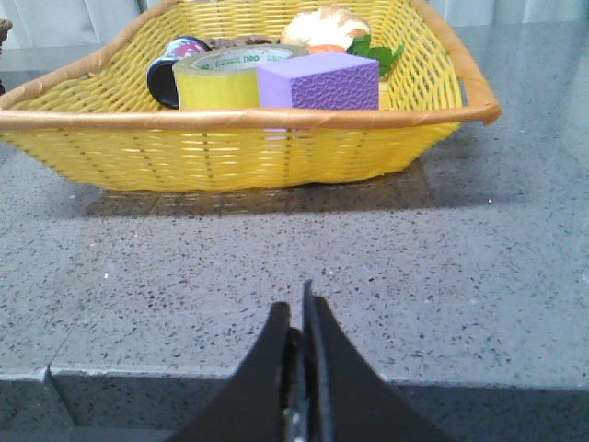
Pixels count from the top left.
1. Can you tell how far the purple block @ (317, 83) is from the camera? Use inches. Digits only.
10.4
2. Nearer to camera: the dark round can @ (164, 83), or the yellow woven basket @ (240, 152)?
yellow woven basket
3. Is the surface at (548, 331) further away from the camera than the yellow tape @ (222, 82)?
no
4. What depth does the camera see the surface at (436, 129) at? Use inches. Digits only.
10.1
5. For the surface at (404, 276) and the surface at (47, 141), which is farther from the camera?
surface at (47, 141)
6. Find the real distance, not the image one, between the surface at (404, 276) and the yellow tape @ (222, 82). Use inches. Digits only.
7.5
7. Depth-wise, which is further back, the surface at (166, 143) or the surface at (478, 325)?
surface at (166, 143)
8. i need the depth for the surface at (516, 275)
Use inches. Digits only.
8.5
